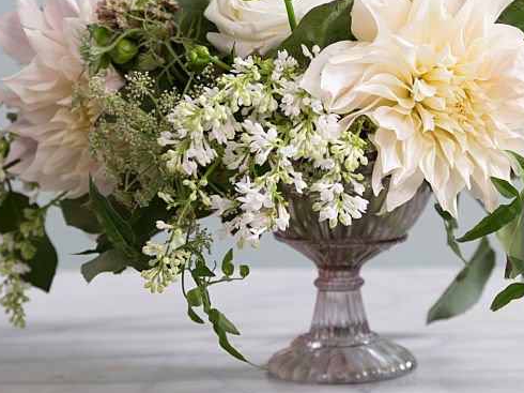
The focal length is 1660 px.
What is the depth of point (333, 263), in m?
1.020
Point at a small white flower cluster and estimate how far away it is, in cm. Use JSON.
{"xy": [265, 150], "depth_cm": 85.1}
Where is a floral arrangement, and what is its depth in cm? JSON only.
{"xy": [378, 90], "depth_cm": 85.6}
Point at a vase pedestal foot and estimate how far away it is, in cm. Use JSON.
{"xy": [340, 361], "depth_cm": 101.7}
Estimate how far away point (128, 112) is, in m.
0.884
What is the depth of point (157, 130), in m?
0.884
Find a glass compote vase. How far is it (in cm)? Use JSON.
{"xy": [341, 295], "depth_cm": 103.2}
